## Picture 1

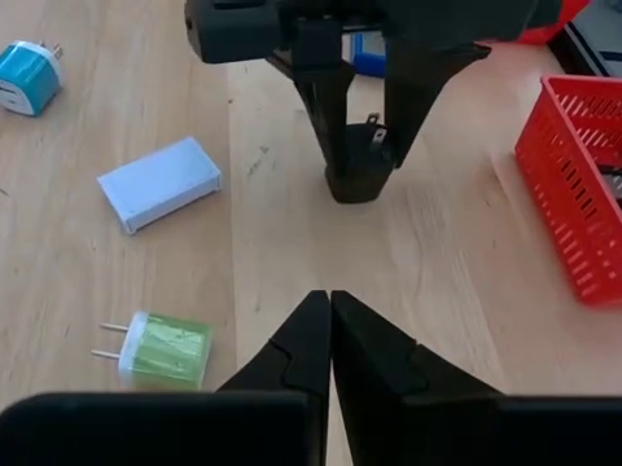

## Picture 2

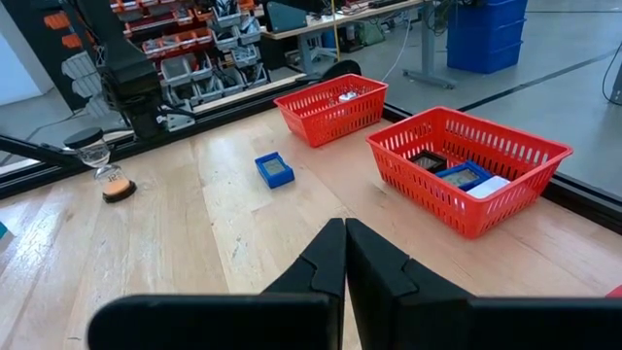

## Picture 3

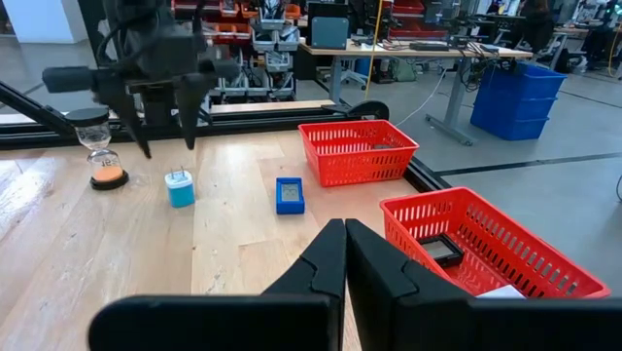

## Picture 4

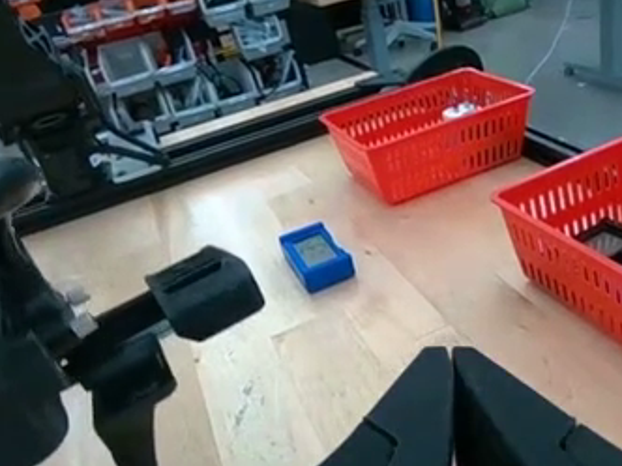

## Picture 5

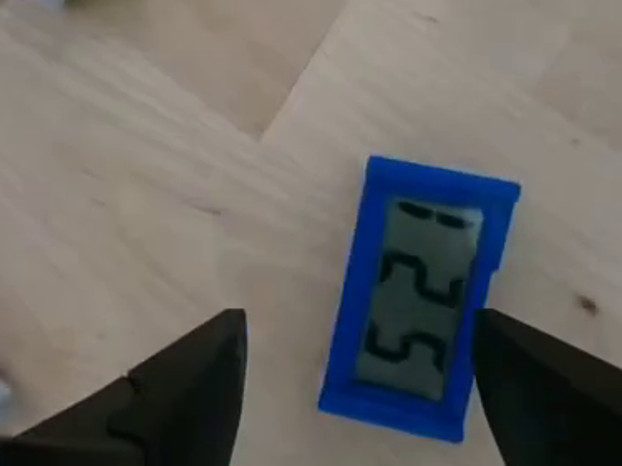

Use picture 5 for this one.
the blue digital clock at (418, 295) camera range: 128 mm
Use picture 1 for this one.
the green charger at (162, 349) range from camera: 175 mm
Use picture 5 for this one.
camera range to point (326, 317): 145 mm
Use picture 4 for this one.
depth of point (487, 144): 476 mm
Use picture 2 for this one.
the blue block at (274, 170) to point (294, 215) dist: 88 mm
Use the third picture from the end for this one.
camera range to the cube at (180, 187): 383 mm
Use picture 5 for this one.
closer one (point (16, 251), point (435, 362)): Point (435, 362)
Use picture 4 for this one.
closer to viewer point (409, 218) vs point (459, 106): Point (409, 218)
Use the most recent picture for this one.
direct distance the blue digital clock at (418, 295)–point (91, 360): 96 mm
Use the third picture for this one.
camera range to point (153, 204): 394 mm
